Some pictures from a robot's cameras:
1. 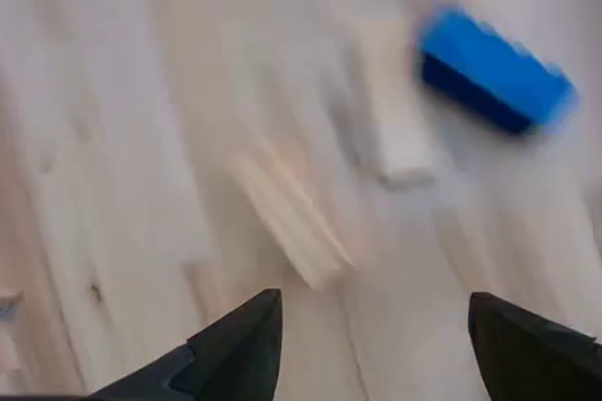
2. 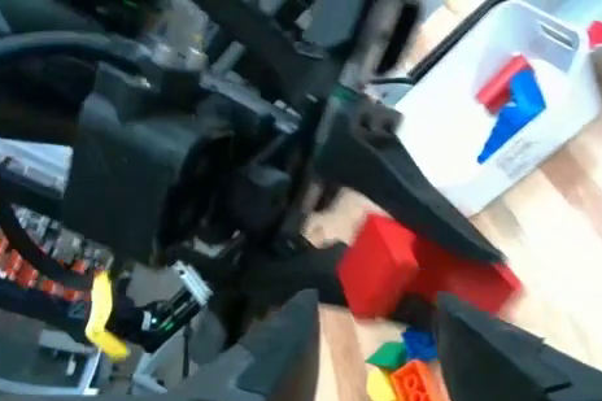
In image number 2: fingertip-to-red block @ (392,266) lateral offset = Right: 8 mm.
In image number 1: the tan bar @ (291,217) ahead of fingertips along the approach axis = 107 mm.
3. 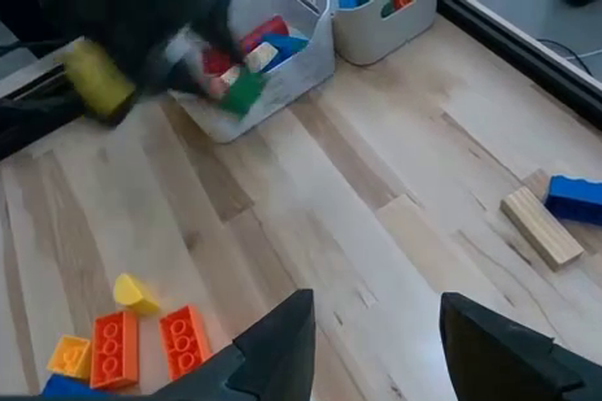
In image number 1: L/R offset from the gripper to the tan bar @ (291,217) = Left: 35 mm.
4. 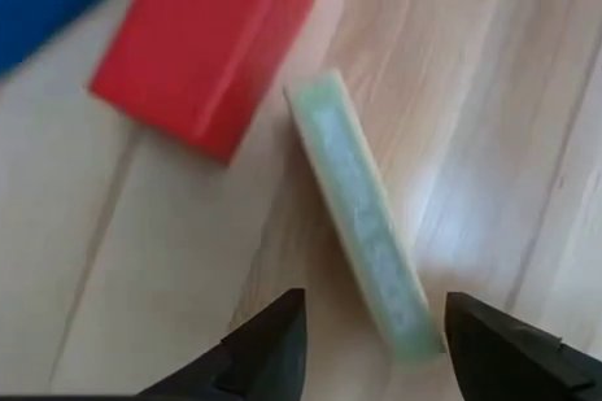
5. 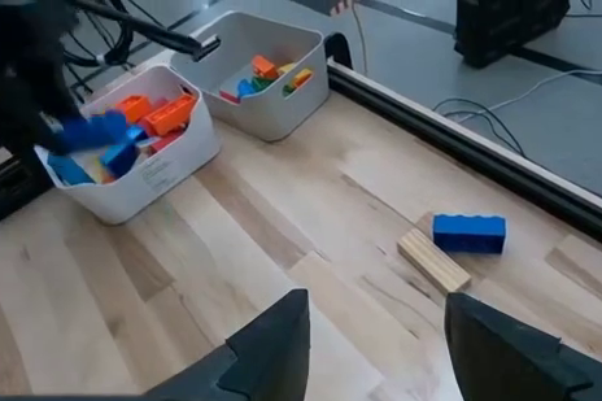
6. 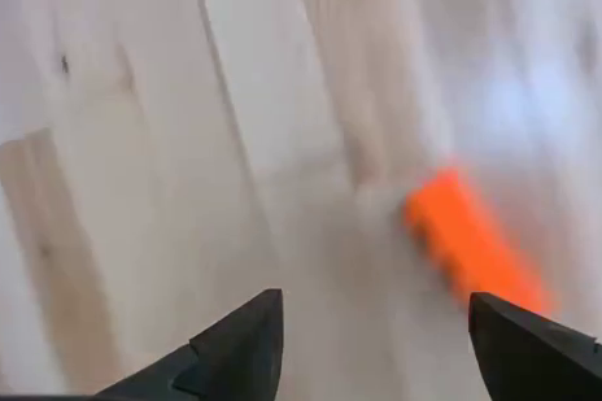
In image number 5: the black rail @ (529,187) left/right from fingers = Right: 176 mm.
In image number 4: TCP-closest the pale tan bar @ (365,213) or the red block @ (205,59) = The pale tan bar.
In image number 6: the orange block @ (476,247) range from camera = 174 mm.
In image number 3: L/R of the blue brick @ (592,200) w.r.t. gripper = Right.
